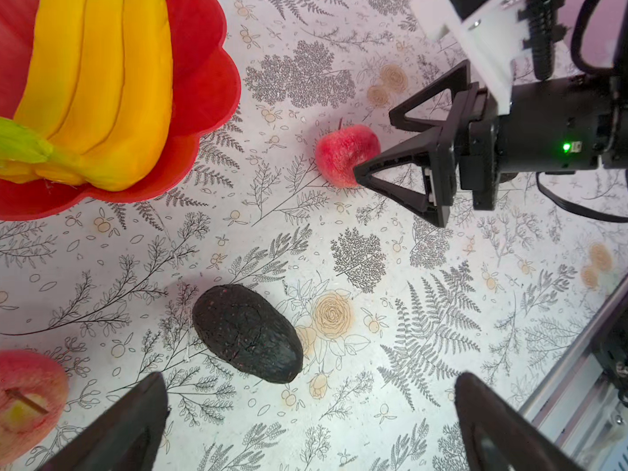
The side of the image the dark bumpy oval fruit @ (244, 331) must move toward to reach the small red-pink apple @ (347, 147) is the right.
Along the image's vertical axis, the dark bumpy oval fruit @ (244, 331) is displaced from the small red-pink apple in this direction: down.
